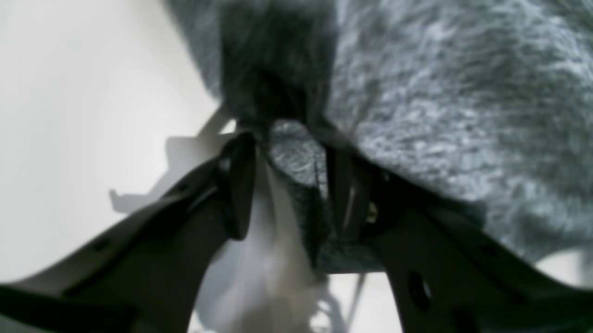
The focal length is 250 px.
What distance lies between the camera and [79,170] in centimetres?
11.9

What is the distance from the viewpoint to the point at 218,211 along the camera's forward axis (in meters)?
0.089

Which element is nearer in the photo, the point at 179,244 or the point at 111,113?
the point at 179,244

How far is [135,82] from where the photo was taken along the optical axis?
0.109 m

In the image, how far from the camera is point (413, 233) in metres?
0.075

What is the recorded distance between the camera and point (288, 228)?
12.7 centimetres

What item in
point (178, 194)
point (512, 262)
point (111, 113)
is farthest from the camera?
point (111, 113)

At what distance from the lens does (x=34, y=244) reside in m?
0.134

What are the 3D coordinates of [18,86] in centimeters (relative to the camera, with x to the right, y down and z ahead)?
(-12.4, -3.6, 10.8)

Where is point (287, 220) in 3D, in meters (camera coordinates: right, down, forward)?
(-0.007, 0.026, 0.125)

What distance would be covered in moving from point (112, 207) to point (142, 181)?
0.023 m

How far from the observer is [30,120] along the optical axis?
0.112 meters

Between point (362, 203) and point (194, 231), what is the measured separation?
54 millimetres

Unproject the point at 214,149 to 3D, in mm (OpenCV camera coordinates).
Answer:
(-40, -9, 116)

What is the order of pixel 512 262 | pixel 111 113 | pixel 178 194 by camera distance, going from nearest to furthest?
pixel 512 262
pixel 178 194
pixel 111 113

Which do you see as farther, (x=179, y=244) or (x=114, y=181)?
(x=114, y=181)

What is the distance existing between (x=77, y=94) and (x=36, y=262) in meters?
0.103

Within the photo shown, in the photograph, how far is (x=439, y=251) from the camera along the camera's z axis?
0.213ft

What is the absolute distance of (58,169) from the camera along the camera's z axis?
0.390ft

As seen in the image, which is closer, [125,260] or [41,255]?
[125,260]

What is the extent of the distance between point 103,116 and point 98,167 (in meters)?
0.025

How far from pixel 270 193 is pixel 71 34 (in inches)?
4.20
